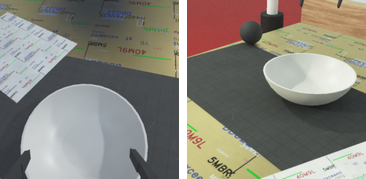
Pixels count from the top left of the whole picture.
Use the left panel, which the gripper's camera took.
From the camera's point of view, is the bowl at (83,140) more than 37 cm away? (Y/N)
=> N.
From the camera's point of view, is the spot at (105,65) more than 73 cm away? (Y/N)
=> N.
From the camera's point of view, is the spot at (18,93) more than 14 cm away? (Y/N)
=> Y.
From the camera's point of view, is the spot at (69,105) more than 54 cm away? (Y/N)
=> N.
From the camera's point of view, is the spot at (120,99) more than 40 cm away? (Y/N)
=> N.
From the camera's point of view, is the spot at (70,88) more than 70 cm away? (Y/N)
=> N.
